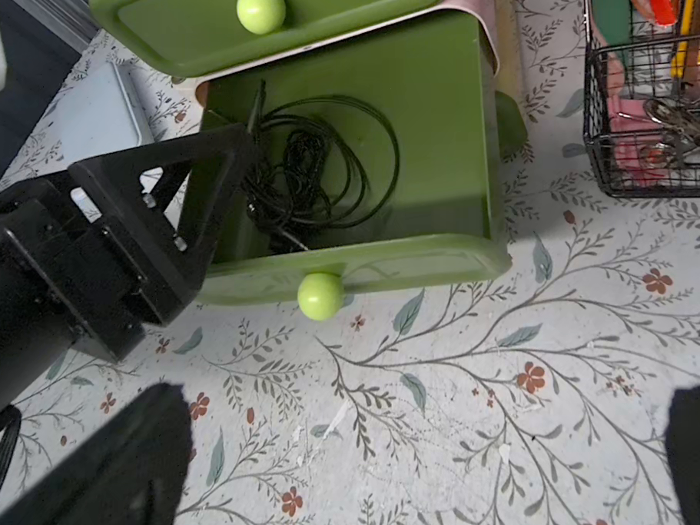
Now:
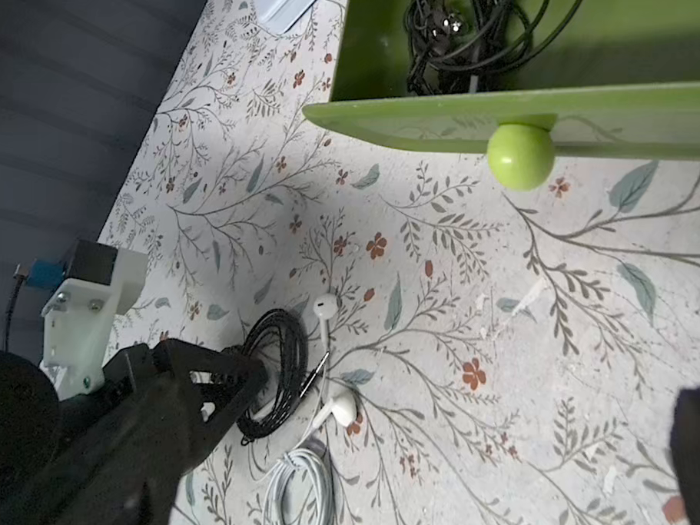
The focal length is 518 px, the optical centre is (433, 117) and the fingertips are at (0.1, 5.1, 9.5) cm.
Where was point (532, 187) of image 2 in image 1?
[332, 320]
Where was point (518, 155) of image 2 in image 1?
[320, 295]
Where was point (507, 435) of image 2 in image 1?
out of view
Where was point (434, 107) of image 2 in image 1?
[258, 267]
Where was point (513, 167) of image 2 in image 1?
[317, 304]
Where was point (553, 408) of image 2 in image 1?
[357, 508]
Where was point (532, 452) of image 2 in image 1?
out of view
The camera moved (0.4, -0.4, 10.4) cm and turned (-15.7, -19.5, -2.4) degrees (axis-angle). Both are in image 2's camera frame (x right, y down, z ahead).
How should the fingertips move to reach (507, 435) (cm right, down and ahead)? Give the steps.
In image 1: out of view, so can't triangulate
Depth ≈ 25.0 cm
Right of the camera ≈ 3.6 cm
Down from the camera ≈ 14.4 cm
From the fingertips = (right, down, depth) - fingertips = (3.6, 14.4, 25.0) - (0.1, 5.1, 9.5) = (3.5, 9.3, 15.5) cm
If I closed now, would that point be between the fingertips? no
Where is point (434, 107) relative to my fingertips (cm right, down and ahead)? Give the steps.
In image 1: (258, 267)
Lens distortion: small
Without the rotation = (258, 267) rotated by (15.7, 19.5, 2.4) degrees = (442, 113)
Parallax in x = 442 - 434 = 8 px, too small to triangulate
Depth ≈ 17.2 cm
Right of the camera = (x - centre x) × depth / focal length = (434 - 433) × 17.2 / 518 = 0.0 cm
Down from the camera = (y - centre y) × depth / focal length = (107 - 117) × 17.2 / 518 = -0.3 cm
From the fingertips = (right, down, depth) - fingertips = (0.0, -0.3, 17.2) - (0.1, 5.1, 9.5) = (-0.1, -5.4, 7.7) cm
If I closed now, would that point be between the fingertips? no
